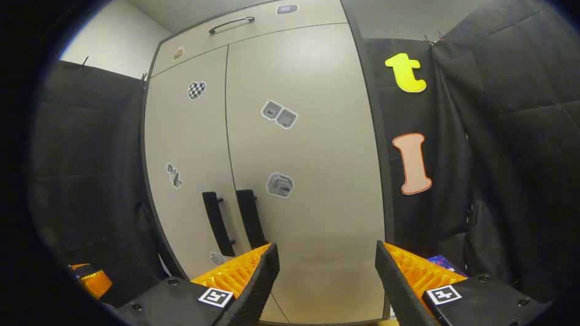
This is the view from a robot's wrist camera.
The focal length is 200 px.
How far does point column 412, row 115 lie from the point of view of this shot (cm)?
86.5 cm.
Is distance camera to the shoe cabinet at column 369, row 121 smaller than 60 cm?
Yes.
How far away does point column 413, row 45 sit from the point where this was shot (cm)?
75.5 cm.
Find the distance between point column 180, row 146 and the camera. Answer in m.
0.373 m.
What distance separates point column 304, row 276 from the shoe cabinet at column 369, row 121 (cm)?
34.8 cm.
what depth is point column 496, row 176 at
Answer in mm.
388 mm.
